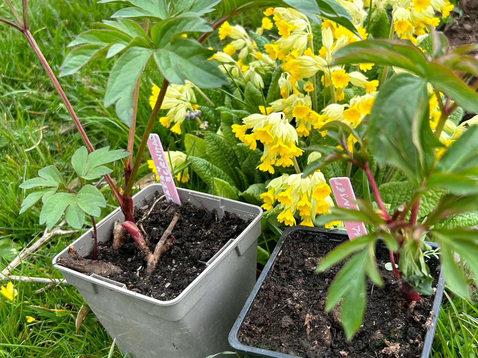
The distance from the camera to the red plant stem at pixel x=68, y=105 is 50.5 cm.
